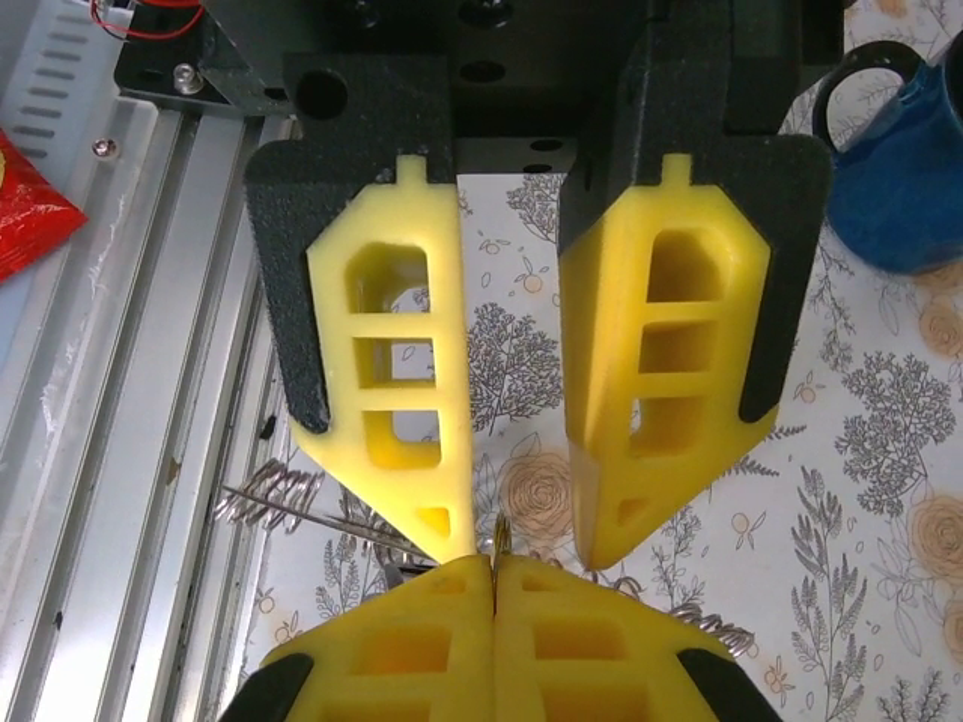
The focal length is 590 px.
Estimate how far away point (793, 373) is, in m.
0.285
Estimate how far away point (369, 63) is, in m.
0.072
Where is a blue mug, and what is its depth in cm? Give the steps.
Pixel: (894, 209)
Edge pixels: (887, 41), (887, 269)
Span in the image = 269 - 41 = 228 px
Actual span ≈ 10.9 cm
Distance from the camera = focal length · actual span / span in the image = 590 · 10.9 / 228 = 28.2 cm
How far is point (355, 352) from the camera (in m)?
0.082
